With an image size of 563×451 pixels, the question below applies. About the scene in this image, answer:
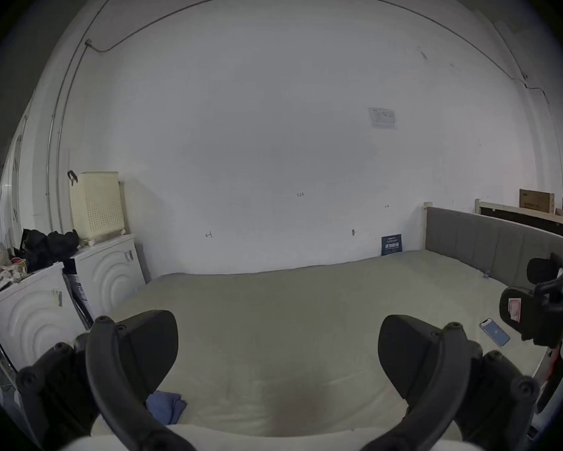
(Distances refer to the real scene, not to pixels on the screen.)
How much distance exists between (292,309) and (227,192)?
819 millimetres

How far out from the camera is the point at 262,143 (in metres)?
1.11

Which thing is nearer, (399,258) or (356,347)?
(356,347)

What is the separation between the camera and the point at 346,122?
108.9 centimetres

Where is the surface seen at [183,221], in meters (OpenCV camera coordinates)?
(-0.691, -0.027, 1.201)

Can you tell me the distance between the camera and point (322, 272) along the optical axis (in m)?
1.07

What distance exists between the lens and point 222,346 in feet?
1.73

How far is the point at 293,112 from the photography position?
107.7 cm

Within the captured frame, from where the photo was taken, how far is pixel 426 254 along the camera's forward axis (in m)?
1.00

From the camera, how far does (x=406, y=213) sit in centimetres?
118.8

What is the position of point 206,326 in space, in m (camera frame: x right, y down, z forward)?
(-0.299, 0.400, 0.634)

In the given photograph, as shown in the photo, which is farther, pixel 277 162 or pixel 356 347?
pixel 277 162

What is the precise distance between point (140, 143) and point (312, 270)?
5.174 feet

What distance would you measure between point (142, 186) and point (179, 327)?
109.9cm

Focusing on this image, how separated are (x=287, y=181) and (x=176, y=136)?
2.811ft

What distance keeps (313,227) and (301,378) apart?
36.14 inches

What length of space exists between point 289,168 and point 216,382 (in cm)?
112.8

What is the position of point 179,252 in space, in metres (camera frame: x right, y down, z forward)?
(-0.747, 0.197, 1.237)

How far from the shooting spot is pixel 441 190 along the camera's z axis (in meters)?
1.15

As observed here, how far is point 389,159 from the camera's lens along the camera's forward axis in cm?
112.9
